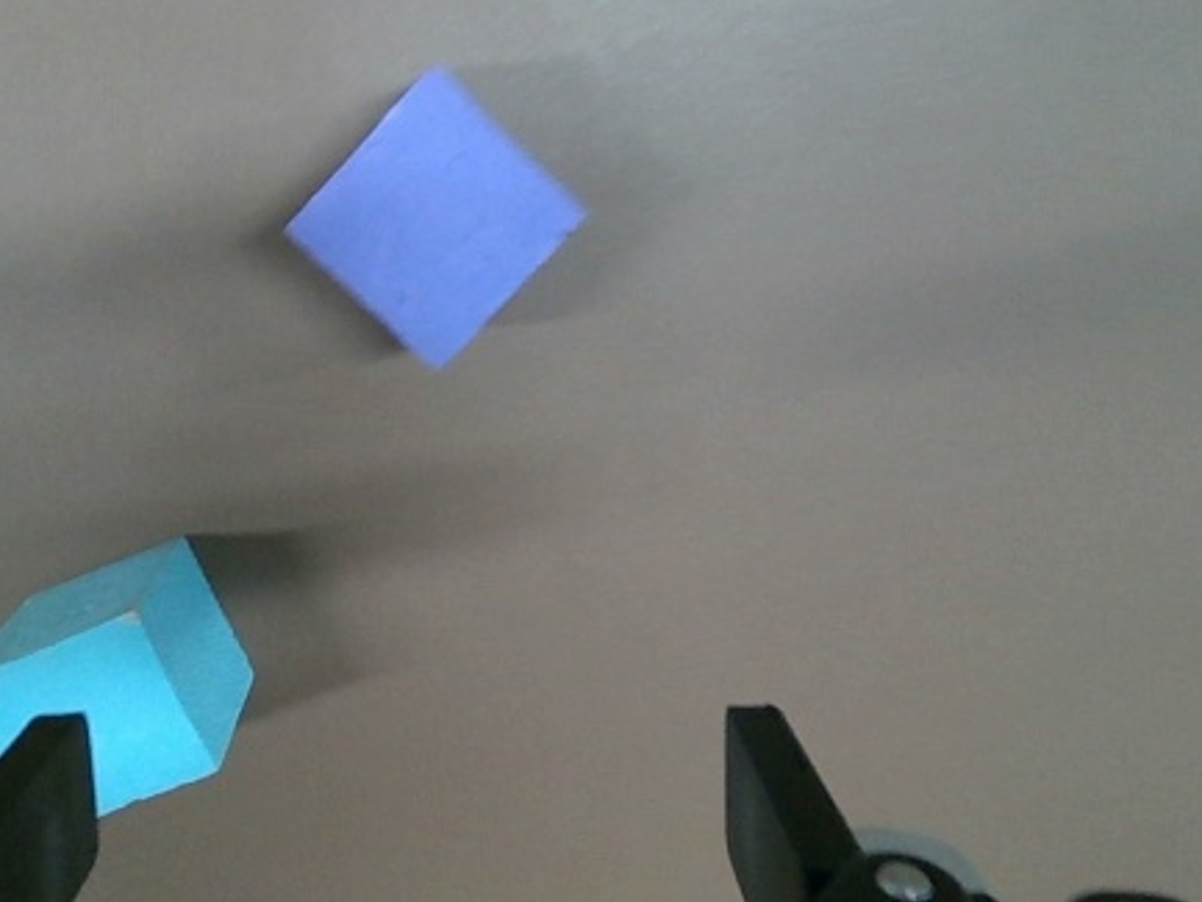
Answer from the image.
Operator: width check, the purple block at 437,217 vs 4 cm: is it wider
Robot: yes
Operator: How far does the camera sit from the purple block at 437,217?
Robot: The depth is 29.3 cm.
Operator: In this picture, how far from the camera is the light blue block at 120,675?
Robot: It's roughly 31.5 cm from the lens.
